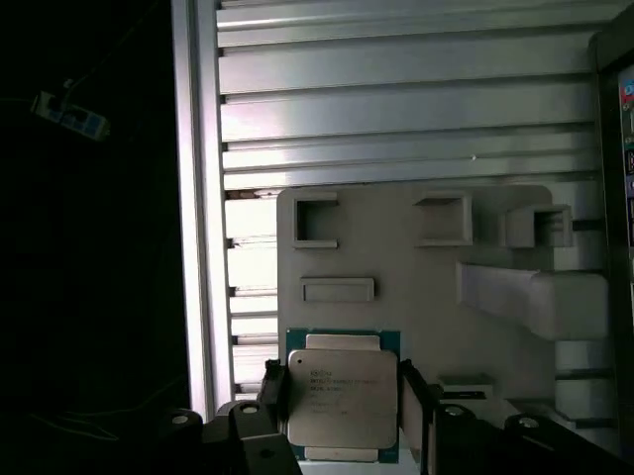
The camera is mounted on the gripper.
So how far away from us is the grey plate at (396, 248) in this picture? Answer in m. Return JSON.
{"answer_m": 0.310}
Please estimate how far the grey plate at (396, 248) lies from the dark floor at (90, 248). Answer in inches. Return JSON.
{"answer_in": 44.3}
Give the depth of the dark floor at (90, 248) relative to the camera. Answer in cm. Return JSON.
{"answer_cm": 116.2}
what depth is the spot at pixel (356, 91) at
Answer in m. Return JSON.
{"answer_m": 0.319}
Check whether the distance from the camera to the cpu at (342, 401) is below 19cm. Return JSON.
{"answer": true}
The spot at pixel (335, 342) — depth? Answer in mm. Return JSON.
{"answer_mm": 159}
